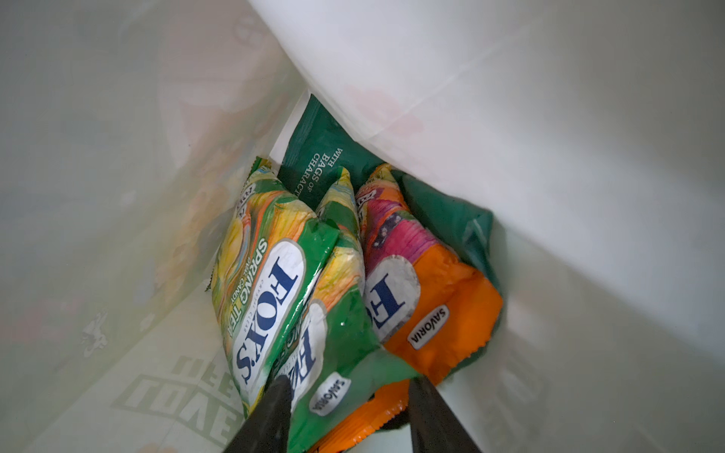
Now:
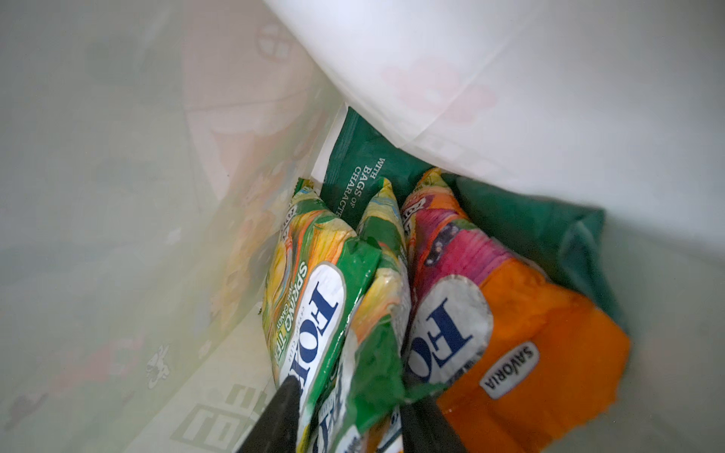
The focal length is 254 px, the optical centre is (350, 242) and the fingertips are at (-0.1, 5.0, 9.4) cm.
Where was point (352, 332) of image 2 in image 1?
[318, 300]
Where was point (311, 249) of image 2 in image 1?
[272, 227]
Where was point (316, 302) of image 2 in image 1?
[276, 275]
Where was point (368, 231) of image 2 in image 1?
[328, 214]
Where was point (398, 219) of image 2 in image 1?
[354, 206]
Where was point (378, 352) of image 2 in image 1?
[351, 315]
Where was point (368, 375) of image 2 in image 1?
[344, 332]
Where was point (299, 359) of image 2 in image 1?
[256, 327]
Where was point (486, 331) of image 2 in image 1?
[414, 298]
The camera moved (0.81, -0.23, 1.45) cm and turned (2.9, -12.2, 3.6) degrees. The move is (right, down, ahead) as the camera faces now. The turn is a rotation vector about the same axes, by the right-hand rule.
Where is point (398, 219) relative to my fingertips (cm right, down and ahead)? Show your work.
Match in image 1: (354, 206)
Lens distortion: small
Corrected for the turn = (354, 206) rotated by (-2.9, 12.2, -3.6) degrees = (407, 216)
Disparity in x = 407 - 398 = 9 px, too small to triangulate
Depth ≈ 15.7 cm
Right of the camera = (x - centre x) * depth / focal length = (398 - 350) * 15.7 / 254 = 3.0 cm
Down from the camera = (y - centre y) * depth / focal length = (219 - 242) * 15.7 / 254 = -1.4 cm
Offset = (right, down, depth) - fingertips = (3.0, -1.4, 15.7) - (-0.1, 5.0, 9.4) = (3.1, -6.4, 6.3) cm
Is that point where the fingertips would close? no
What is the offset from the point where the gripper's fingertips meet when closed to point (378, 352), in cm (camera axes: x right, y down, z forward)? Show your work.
Match in image 1: (351, 315)
Lens distortion: small, but non-square pixels can throw off triangulation
Depth ≈ 8.7 cm
Right of the camera ≈ 1.0 cm
Down from the camera ≈ 3.5 cm
Offset = (right, down, depth) - fingertips = (1.0, 3.5, 8.7) - (-0.1, 5.0, 9.4) = (1.1, -1.5, -0.7) cm
Is that point where the fingertips would close? maybe
